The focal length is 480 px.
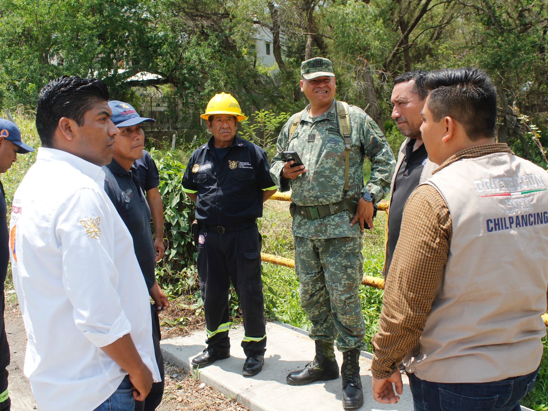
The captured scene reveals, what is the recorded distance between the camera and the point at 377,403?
3.30 m

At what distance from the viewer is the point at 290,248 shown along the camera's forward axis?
733 centimetres

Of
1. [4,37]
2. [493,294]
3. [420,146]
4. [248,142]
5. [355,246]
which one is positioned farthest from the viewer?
[4,37]

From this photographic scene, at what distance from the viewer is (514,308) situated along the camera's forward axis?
5.52ft

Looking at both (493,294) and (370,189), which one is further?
(370,189)

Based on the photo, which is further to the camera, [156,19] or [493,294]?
[156,19]

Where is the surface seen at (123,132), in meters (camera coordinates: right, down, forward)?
(-0.99, -0.48, 3.22)

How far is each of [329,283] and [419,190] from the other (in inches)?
71.2

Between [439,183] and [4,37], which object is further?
[4,37]

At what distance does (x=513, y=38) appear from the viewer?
49.5 feet

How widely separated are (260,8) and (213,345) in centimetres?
1847

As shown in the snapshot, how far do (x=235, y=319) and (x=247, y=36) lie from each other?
18895mm

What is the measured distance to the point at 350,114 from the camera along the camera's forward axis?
355 centimetres

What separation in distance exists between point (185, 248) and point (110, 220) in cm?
346

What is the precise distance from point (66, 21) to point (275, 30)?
9.50 metres

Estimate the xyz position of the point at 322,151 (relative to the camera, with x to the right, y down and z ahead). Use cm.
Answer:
(35, -39, 348)

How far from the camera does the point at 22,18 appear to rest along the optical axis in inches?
860

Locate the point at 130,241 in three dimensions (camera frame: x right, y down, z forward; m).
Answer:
(-0.55, 0.14, 1.86)

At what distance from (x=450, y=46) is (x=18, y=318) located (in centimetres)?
1702

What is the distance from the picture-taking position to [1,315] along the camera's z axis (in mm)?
3230

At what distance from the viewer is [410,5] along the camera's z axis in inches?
720

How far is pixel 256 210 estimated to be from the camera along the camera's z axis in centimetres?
398

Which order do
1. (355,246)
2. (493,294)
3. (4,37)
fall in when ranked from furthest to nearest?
(4,37) > (355,246) > (493,294)
